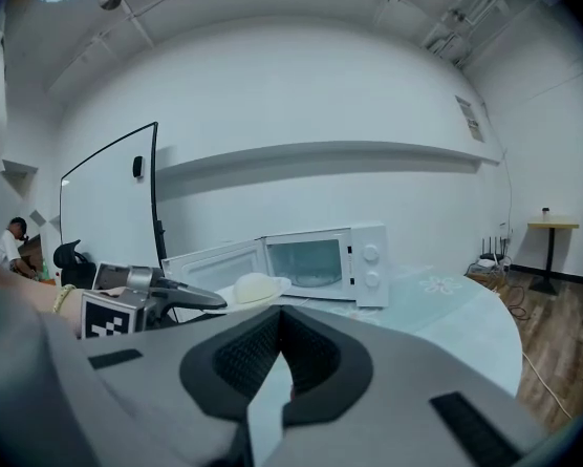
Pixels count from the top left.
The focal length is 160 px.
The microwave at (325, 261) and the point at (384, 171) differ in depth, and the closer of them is the microwave at (325, 261).
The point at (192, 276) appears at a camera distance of 0.372 m.
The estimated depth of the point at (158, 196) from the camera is 0.867 m.
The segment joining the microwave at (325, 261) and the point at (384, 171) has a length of 0.950 m.
